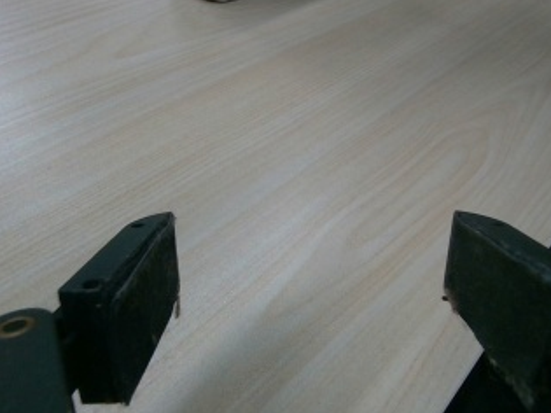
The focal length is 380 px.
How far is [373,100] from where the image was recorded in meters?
0.230

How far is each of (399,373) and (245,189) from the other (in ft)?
0.329

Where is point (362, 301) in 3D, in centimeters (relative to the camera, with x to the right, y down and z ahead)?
(3.5, 3.9, 15.3)

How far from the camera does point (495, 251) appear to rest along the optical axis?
0.078 meters

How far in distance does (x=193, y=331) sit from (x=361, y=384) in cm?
6.3

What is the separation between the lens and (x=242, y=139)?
0.651 feet

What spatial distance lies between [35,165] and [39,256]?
0.160 feet

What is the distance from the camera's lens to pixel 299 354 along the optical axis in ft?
0.452

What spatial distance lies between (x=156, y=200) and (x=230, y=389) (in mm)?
85

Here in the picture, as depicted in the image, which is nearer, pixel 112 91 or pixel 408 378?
pixel 408 378

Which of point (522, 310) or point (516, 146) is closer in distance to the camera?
point (522, 310)

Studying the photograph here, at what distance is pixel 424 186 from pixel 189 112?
13.0 centimetres

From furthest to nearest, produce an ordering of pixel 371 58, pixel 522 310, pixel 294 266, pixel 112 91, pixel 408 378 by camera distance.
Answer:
pixel 371 58 > pixel 112 91 > pixel 294 266 > pixel 408 378 > pixel 522 310

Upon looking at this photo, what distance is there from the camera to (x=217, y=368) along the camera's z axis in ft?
0.433

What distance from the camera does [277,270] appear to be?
6.17 inches

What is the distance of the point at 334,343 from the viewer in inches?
5.57

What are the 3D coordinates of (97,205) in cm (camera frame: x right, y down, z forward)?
(-7.7, 0.0, 16.5)

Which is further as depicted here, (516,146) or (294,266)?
(516,146)

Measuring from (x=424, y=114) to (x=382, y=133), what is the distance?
37 millimetres

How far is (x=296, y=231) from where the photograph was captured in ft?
0.554

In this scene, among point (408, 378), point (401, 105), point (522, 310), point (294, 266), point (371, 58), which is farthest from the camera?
point (371, 58)

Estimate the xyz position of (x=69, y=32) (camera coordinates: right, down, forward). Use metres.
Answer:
(-0.128, -0.108, 0.236)

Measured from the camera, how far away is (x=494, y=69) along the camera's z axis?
269 millimetres
